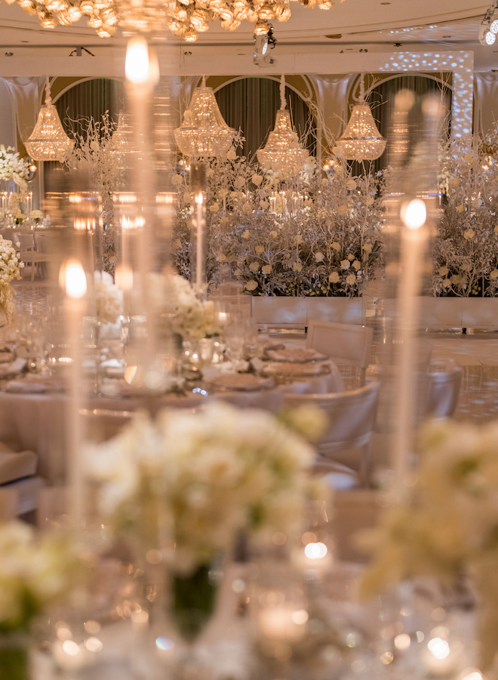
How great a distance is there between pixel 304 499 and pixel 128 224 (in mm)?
589

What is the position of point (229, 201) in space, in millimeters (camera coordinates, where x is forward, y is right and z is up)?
(7371, -210, 1452)

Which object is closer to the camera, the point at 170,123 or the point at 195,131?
the point at 170,123

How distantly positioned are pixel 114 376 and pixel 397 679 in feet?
6.33

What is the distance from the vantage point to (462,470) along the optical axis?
66cm

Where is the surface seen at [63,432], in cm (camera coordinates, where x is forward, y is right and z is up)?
(209, -55, -27)

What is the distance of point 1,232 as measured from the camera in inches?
429

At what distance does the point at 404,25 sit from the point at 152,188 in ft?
35.9

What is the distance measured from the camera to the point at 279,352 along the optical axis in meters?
3.07

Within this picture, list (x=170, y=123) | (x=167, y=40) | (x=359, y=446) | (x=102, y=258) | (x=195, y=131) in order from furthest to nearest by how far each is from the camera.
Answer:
(x=102, y=258) > (x=195, y=131) > (x=359, y=446) > (x=170, y=123) > (x=167, y=40)

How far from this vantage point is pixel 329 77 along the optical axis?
43.8ft

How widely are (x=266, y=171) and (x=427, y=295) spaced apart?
7.92ft

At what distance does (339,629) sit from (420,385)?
1.65 meters

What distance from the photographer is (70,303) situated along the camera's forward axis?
0.89 metres

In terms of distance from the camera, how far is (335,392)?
2924 millimetres

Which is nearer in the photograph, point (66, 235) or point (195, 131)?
point (66, 235)

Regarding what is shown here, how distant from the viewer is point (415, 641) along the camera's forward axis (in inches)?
34.6

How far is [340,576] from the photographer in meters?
1.03

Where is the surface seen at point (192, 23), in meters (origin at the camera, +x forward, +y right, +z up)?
(4.80, -0.39, 2.17)

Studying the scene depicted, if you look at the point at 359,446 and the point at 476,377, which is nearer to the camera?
the point at 359,446

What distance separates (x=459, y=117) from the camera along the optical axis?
13.0m

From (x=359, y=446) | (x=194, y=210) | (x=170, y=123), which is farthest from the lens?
(x=194, y=210)

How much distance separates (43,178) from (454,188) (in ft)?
37.2
